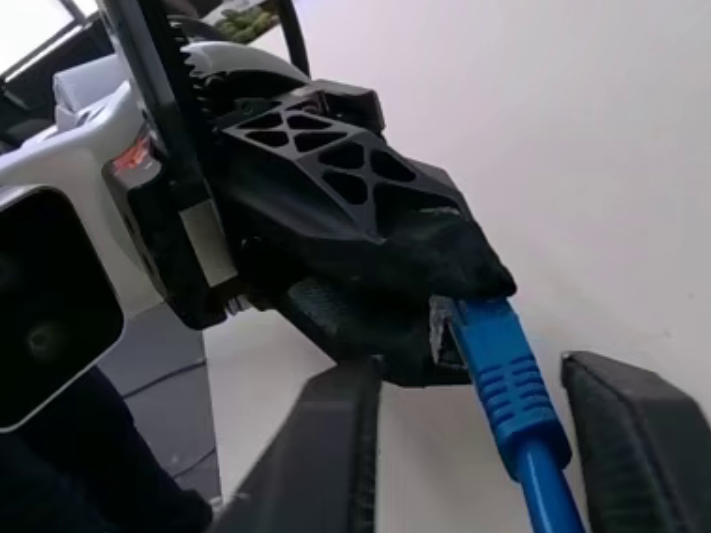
The camera sees the spot at [605, 81] at a depth of 0.345 m.
The distance from the camera to the spot at [471, 338] is 0.106 m.
The spot at [522, 49] lies at roughly 0.415 m from the camera.
From where the picture was taken, the spot at [199, 241] is about 0.161 m away.
By my estimate, the spot at [287, 449] is 0.073 m from the camera.
The spot at [468, 100] lies at roughly 0.404 m from the camera.
The photo places the spot at [402, 304] at a depth of 0.127 m.
